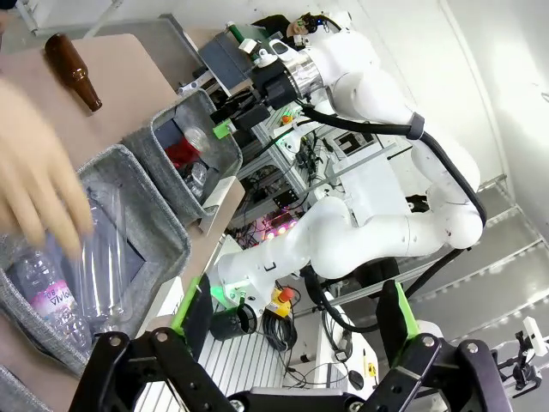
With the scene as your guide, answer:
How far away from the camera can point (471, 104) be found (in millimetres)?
2714

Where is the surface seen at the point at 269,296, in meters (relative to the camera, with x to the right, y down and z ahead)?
(-0.031, 0.209, 0.852)

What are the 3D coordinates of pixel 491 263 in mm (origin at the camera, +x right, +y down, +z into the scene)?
(2046, 408, 2518)

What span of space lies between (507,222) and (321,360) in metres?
2.877

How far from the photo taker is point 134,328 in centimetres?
38.9

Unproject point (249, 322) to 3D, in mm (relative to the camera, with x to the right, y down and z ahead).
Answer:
(-83, 265, 786)

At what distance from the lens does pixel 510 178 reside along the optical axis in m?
2.809

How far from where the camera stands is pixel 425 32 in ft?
8.015

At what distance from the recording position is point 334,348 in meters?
1.108

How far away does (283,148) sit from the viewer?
1.890 m

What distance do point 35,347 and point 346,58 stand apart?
640 millimetres

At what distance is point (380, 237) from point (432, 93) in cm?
289.3

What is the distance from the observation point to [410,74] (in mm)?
2734

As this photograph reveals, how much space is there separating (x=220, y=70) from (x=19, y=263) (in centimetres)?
151.5

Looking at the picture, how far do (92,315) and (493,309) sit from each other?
114.05 inches

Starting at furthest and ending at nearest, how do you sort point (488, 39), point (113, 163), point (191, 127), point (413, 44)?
point (413, 44) > point (488, 39) > point (191, 127) > point (113, 163)

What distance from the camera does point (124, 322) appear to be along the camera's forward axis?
1.261ft

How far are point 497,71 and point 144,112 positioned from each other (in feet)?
9.770

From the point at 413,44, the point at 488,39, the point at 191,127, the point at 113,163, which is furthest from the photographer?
the point at 413,44

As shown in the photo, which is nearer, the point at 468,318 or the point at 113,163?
the point at 113,163

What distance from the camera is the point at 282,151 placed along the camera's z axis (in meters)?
1.851

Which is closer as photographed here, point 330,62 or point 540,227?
point 330,62
